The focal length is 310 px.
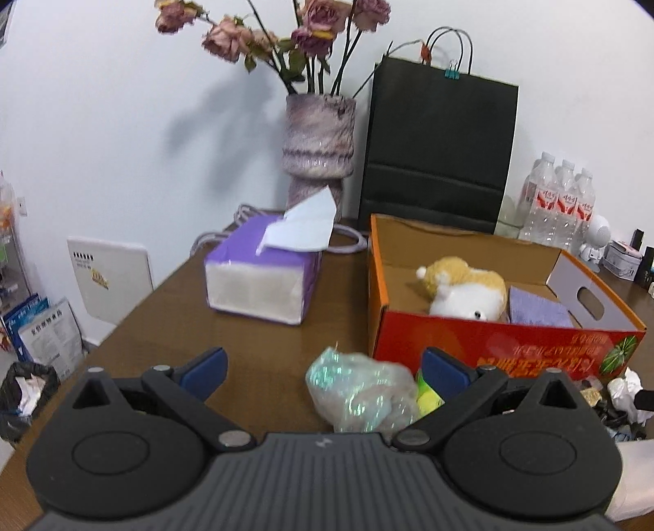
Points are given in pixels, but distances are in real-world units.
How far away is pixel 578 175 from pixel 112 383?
2.757 feet

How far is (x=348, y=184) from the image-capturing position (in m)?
0.61

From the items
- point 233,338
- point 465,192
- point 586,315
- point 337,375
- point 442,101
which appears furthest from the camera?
point 465,192

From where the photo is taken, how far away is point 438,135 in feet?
1.50

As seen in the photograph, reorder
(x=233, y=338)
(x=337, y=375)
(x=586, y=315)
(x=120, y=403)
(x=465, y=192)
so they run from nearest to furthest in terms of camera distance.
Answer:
1. (x=120, y=403)
2. (x=337, y=375)
3. (x=233, y=338)
4. (x=586, y=315)
5. (x=465, y=192)

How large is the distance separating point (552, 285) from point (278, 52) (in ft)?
1.97

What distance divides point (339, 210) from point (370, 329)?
35.0cm

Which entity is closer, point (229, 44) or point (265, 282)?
point (265, 282)

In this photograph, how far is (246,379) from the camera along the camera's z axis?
233 mm

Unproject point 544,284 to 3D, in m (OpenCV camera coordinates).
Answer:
(0.369, 0.017, 0.422)

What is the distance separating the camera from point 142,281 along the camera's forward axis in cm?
83.2

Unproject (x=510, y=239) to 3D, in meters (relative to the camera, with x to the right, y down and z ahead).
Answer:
(0.276, -0.052, 0.398)

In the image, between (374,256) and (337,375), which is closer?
(337,375)

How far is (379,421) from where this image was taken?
155 mm

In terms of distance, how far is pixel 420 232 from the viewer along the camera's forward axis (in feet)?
1.35

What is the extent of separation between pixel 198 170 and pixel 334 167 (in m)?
0.36

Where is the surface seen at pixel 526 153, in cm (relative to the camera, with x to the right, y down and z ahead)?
(44.0, -26.7, 53.0)

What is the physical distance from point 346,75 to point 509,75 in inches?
14.01

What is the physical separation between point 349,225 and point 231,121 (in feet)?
1.16

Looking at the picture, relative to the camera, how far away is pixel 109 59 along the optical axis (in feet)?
1.72

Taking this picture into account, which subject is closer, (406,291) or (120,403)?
(120,403)

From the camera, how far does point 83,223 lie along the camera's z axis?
30.62 inches

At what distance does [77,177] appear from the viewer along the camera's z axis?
702 mm
